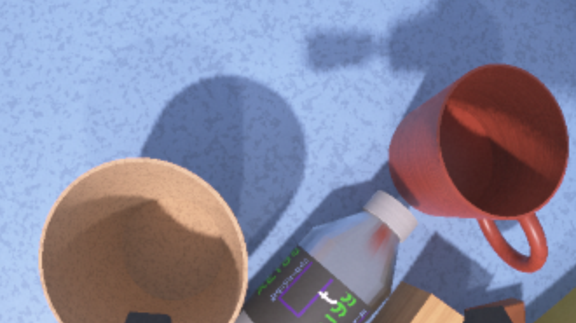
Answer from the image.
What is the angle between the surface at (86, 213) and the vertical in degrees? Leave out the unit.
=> 5
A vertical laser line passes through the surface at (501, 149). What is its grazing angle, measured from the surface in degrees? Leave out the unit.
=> 1
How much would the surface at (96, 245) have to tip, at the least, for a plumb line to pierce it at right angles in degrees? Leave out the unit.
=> 77
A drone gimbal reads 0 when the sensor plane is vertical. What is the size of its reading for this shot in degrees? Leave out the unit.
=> 83
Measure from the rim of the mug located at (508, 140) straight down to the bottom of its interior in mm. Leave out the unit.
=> 81
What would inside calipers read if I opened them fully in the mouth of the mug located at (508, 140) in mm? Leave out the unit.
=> 73
